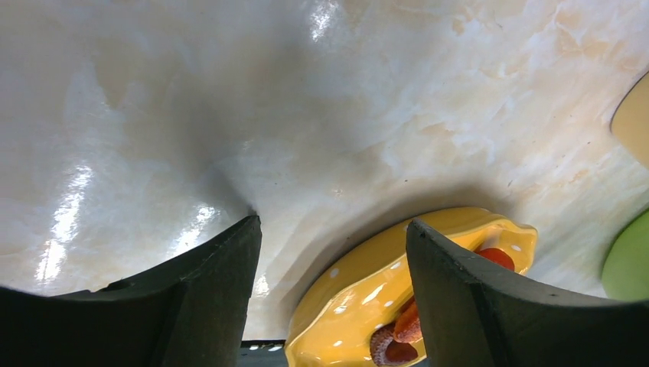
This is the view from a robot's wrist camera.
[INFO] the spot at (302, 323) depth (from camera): 192 mm
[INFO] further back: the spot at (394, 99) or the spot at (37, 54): the spot at (394, 99)
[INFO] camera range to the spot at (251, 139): 123 mm
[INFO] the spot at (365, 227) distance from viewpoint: 184 mm
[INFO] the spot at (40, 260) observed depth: 124 mm
